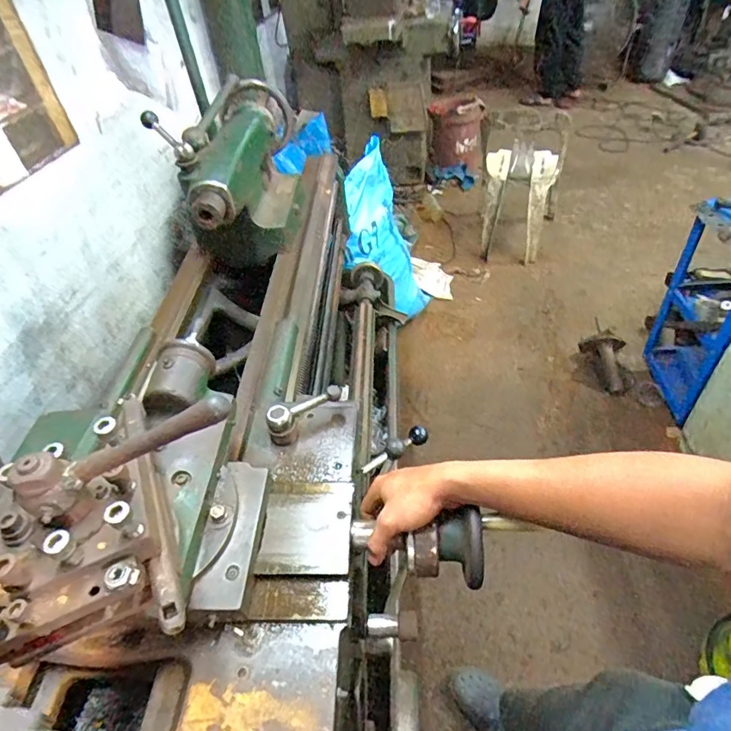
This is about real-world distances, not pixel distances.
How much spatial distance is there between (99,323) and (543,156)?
7.326 ft

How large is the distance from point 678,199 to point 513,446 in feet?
4.11

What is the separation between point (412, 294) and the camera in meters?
2.08

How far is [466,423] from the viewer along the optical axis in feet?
5.80

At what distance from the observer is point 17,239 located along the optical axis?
1.48m

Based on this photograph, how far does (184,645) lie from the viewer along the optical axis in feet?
1.63

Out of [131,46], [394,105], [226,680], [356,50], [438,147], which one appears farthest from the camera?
[438,147]

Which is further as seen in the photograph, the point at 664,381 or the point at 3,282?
the point at 664,381

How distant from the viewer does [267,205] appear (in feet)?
3.41

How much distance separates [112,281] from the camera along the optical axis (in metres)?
1.86

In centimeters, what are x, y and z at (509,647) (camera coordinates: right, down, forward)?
(36.6, 71.6, 124.9)

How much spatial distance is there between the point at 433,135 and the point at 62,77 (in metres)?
1.73

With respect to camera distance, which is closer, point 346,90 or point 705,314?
point 705,314

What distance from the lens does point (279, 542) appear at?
53.6 cm

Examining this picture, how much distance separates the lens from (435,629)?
1.26m

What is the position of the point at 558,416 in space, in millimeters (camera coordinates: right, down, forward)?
(669, 177, 1701)

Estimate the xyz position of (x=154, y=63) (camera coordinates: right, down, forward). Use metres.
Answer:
(-0.390, -0.559, 0.908)

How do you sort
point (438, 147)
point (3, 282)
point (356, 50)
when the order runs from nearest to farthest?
point (3, 282) < point (356, 50) < point (438, 147)

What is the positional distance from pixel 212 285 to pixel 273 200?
0.23 meters

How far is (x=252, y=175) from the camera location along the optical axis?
100.9cm

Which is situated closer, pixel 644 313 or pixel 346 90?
pixel 644 313

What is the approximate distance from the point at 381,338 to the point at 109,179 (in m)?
1.15

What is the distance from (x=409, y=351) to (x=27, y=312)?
4.326ft
